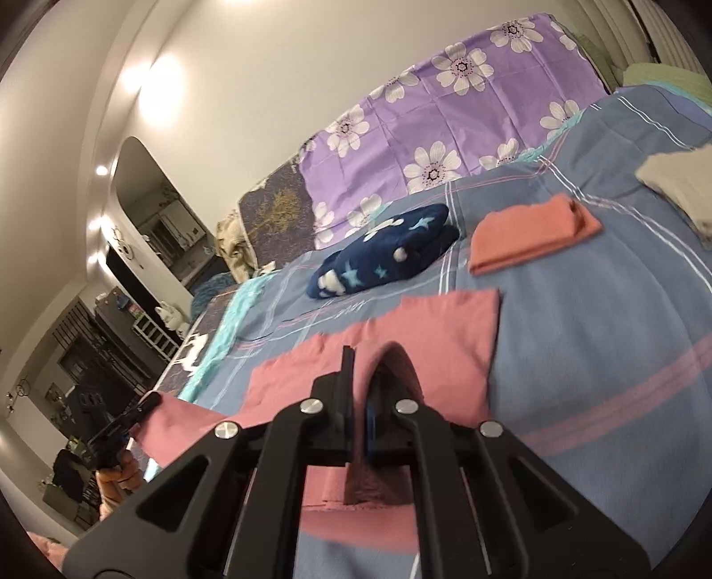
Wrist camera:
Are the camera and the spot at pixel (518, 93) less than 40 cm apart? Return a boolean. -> false
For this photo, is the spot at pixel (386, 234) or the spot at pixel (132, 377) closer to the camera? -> the spot at pixel (386, 234)
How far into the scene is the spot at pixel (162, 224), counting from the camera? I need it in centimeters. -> 334.7 cm
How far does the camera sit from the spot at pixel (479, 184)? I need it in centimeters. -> 64.2 cm
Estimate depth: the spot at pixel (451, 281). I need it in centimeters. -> 38.2 cm
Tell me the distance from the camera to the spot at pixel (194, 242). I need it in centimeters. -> 363.7 cm
